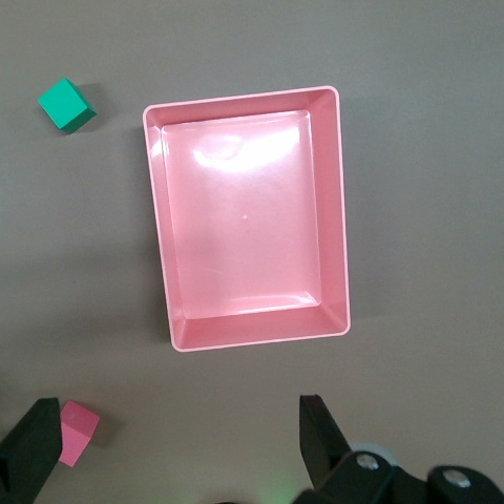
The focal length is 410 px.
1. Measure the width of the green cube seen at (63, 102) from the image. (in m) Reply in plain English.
It measures about 0.051 meters.
